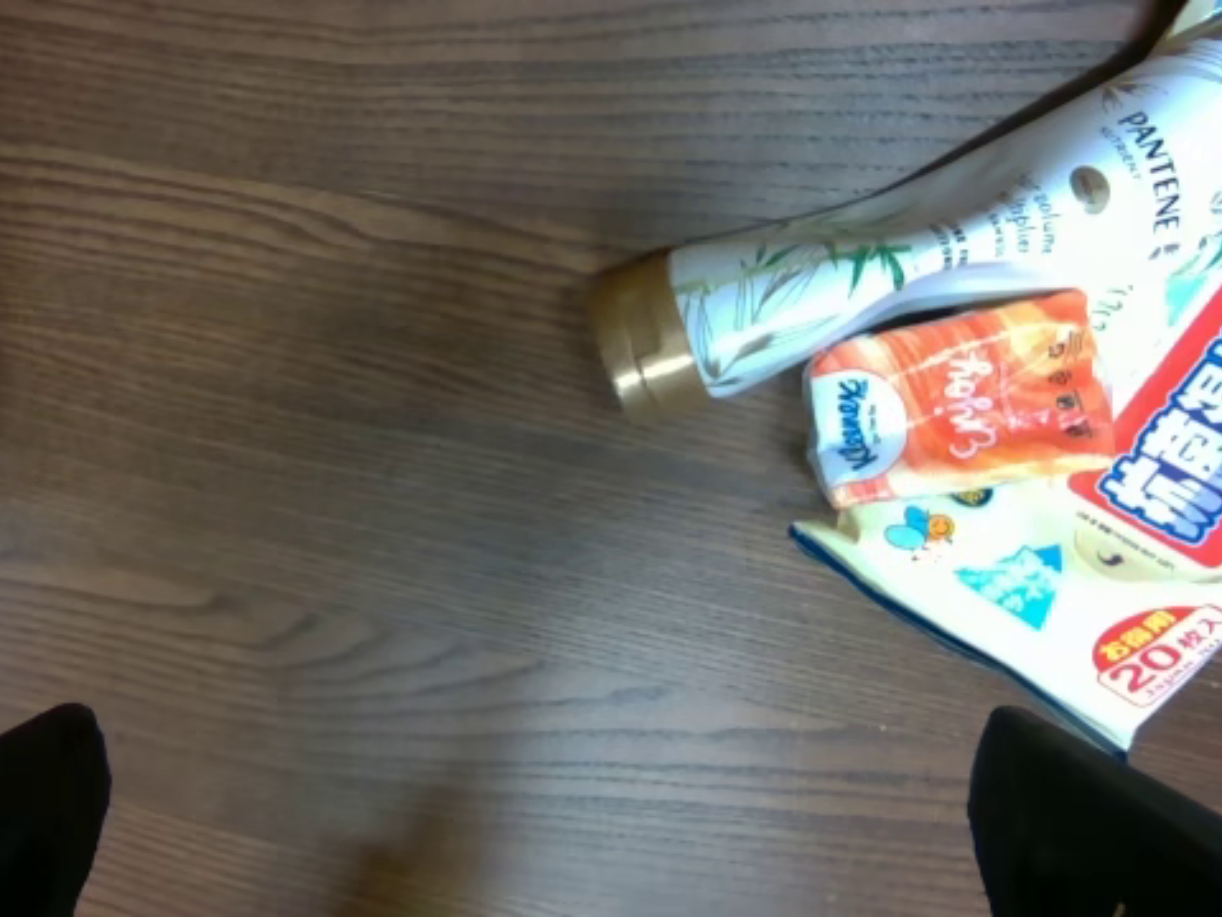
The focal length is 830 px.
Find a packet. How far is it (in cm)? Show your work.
Location: (961, 403)
Edges: (941, 323), (968, 486)
Apparent span = √((968 - 941)² + (486 - 323)²) = 165 px
Real span ≈ 4.7 cm
Distance = focal length · real span / apparent span = 830 · 4.7 / 165 = 23.6 cm
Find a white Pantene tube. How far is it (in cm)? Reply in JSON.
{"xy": [1169, 179], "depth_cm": 19.9}
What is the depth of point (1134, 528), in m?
0.23
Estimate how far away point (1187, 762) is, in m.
0.30
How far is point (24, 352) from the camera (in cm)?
31.7
